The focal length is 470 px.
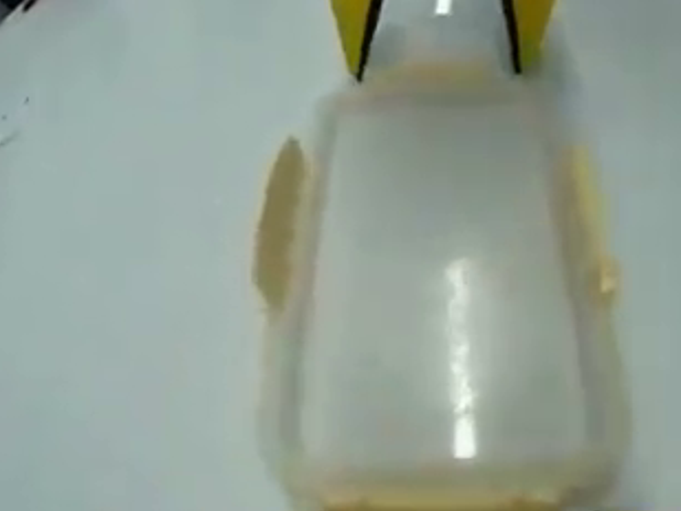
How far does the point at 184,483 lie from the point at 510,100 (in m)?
0.207

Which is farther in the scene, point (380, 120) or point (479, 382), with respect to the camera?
point (380, 120)

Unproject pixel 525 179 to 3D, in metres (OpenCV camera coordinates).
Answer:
(0.071, -0.031, 0.171)

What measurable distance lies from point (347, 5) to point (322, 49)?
6.9cm

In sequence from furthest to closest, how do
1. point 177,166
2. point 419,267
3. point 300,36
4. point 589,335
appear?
point 300,36, point 177,166, point 419,267, point 589,335

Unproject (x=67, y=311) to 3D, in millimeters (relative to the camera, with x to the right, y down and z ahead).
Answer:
(-134, 22, 197)

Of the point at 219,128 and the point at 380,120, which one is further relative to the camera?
the point at 219,128

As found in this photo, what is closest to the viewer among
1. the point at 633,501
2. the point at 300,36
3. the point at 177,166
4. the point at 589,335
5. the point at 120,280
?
the point at 633,501

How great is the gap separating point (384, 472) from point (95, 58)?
41.7 cm

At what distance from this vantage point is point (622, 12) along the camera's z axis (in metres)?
0.233

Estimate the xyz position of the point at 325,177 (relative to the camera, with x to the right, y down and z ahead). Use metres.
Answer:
(-0.007, -0.032, 0.195)

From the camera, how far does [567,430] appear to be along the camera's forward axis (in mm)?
119

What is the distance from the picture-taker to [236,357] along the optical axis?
160 millimetres

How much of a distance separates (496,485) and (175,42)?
35.3 cm

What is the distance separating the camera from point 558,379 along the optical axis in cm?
12.8

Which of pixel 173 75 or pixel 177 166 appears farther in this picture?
pixel 173 75

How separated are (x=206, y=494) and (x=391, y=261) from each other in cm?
10.3

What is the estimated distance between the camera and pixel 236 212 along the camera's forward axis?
0.198 meters

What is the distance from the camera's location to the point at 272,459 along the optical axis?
0.452 feet

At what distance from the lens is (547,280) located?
0.480 feet

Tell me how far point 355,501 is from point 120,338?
11.9 centimetres

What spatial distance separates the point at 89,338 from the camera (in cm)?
18.4

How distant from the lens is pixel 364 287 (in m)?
0.161
